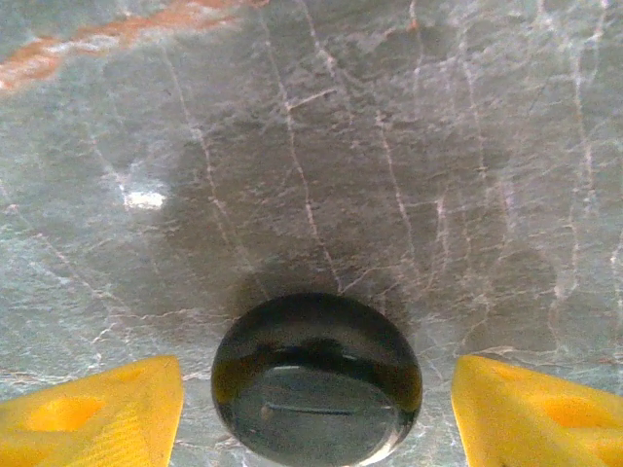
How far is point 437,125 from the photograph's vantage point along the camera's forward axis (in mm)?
70

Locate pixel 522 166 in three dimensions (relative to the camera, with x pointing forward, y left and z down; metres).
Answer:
(0.072, -0.039, -0.012)

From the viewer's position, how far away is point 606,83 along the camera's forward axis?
64 mm

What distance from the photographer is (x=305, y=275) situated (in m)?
0.09

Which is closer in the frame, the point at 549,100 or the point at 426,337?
the point at 549,100

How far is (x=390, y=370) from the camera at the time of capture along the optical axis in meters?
0.08

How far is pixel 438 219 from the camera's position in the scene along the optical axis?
0.259 feet

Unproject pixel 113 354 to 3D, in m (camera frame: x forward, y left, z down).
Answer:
(0.107, 0.057, 0.035)

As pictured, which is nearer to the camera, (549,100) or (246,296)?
(549,100)

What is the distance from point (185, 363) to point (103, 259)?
0.121ft

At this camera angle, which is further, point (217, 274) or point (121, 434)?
point (217, 274)

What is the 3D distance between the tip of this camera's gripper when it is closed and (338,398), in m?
0.01

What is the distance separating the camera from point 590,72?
0.06 m

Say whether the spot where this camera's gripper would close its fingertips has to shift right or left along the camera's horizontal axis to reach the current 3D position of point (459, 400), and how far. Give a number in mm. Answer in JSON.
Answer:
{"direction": "right", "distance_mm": 34}

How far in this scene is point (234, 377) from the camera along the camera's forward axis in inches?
3.22

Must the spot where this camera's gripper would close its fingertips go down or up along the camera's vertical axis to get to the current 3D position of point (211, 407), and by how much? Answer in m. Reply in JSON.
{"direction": "down", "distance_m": 0.019}

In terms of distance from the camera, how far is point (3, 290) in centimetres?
9.8

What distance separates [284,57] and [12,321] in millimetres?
103

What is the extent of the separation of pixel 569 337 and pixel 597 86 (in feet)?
0.19

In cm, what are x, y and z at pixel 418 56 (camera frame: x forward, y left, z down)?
(6.4, -1.7, -3.0)

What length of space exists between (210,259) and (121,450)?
4.0cm

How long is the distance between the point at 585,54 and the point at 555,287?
4.8cm

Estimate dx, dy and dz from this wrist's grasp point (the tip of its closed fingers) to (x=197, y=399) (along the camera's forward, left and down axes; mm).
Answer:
(20, 36, 16)

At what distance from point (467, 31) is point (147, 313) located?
0.310 ft

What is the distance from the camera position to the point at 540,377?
7.7 cm
